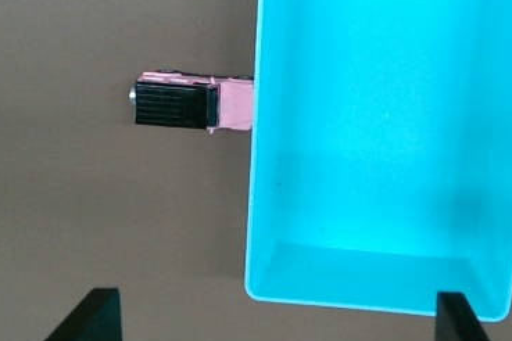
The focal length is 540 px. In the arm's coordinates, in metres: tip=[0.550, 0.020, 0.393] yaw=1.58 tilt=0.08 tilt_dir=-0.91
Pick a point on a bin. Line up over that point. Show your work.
Bin: pixel (398, 126)
Going straight down, the gripper lands at: (329, 101)
Error right in the picture ~ 0.071 m
Error up in the picture ~ -0.027 m
Picture right, in the arm's axes = (cos(yaw), sin(yaw)) = (cos(1.58), sin(1.58)) = (-0.009, 1.000)
Picture up, in the arm's axes = (-sin(yaw), cos(yaw)) = (-1.000, -0.009)
Move = error right * picture right + error up * picture up = 0.071 * (-0.009, 1.000) + (-0.027) * (-1.000, -0.009) = (0.026, 0.071) m
New position = tip + move = (0.550, 0.020) + (0.026, 0.071) = (0.576, 0.091) m
Length of the move = sqrt(0.026**2 + 0.071**2) = 0.076 m
Lined up to begin with (within 0.02 m)? 0.076 >= 0.02, so no
